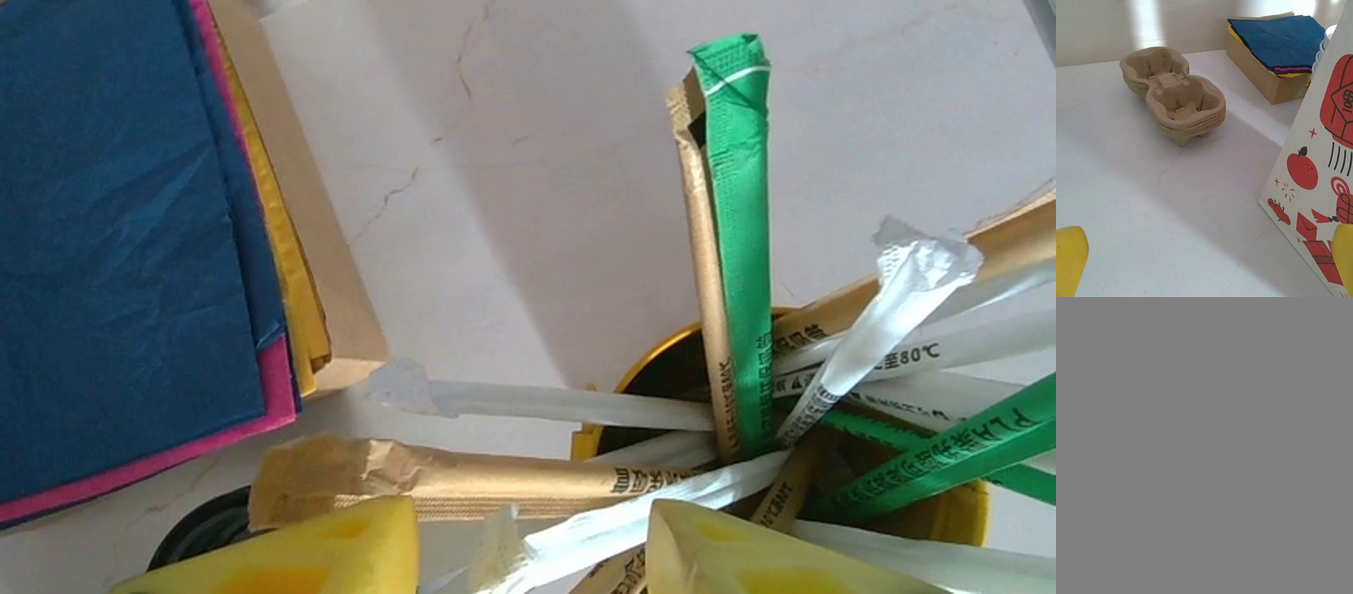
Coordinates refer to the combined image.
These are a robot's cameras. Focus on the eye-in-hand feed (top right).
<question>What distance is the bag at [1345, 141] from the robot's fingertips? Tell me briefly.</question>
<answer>The distance from the fingertips to the bag at [1345, 141] is 5 inches.</answer>
